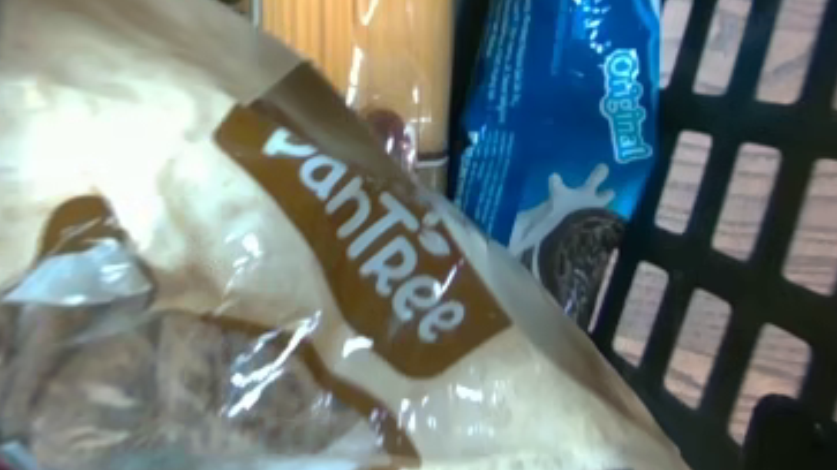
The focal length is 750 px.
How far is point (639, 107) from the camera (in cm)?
19.9
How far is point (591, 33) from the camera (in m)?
0.193
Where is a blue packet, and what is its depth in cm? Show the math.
Location: (559, 109)
Edges: (488, 18), (659, 59)
Size in pixels = √((659 - 488)² + (59 - 18)²) = 176 px
Actual size ≈ 4.6 cm
Distance from the camera = focal length · actual size / size in pixels = 750 · 4.6 / 176 = 19.6 cm
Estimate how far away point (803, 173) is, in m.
0.158
